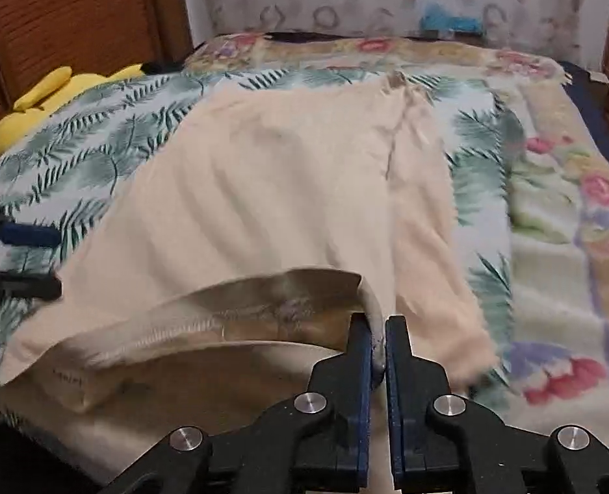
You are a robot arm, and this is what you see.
Looking at the spot at column 401, row 50 and the spot at column 595, row 82, the camera sits closer to the spot at column 401, row 50.
The spot at column 466, row 13 sits one hundred seventy-two centimetres from the camera.
Looking through the camera, the spot at column 377, row 60 is about one hundred twenty-six centimetres away.
The range from the camera to the spot at column 319, row 146 is twenty-nine centimetres.
The straight-line distance between the spot at column 536, row 335 and the spot at column 466, row 13 is one hundred ninety-two centimetres.
The spot at column 536, row 335 is at a depth of forty-seven centimetres.
Going straight from the spot at column 377, row 60 to the spot at column 595, row 82 covers one hundred twenty-seven centimetres.
